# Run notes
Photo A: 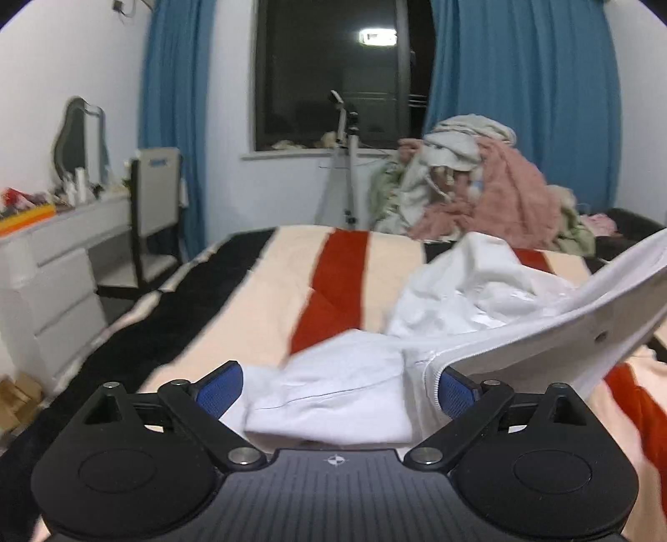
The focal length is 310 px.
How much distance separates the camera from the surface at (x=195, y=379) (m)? Approx. 0.27 m.
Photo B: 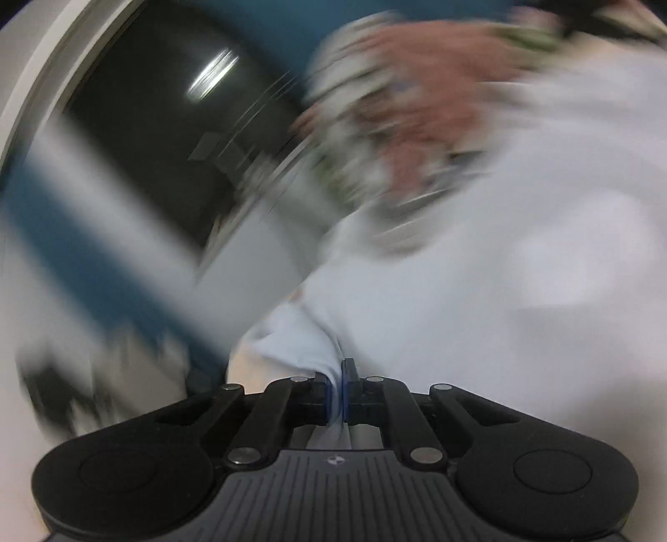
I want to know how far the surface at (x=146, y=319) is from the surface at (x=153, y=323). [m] Approx. 0.05 m.
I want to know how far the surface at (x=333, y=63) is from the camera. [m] Approx. 0.81 m.
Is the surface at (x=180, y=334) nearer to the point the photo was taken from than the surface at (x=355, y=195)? No.
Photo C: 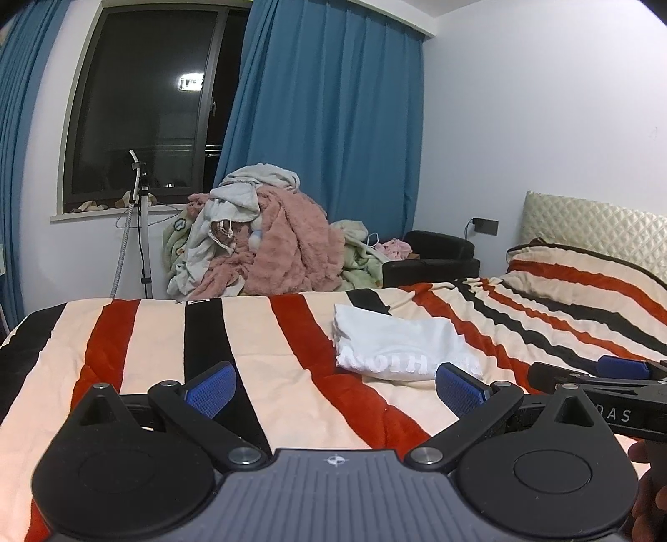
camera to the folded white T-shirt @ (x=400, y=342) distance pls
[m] Approx. 0.57 m.
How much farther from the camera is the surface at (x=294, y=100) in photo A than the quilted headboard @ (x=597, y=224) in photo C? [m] 0.55 m.
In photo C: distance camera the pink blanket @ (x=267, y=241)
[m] Approx. 1.25 m.
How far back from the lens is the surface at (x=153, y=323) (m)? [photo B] Approx. 1.39 m.
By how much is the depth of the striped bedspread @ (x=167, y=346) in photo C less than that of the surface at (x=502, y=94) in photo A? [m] 0.78 m.
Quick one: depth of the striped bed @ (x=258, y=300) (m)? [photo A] Approx. 0.41 m.
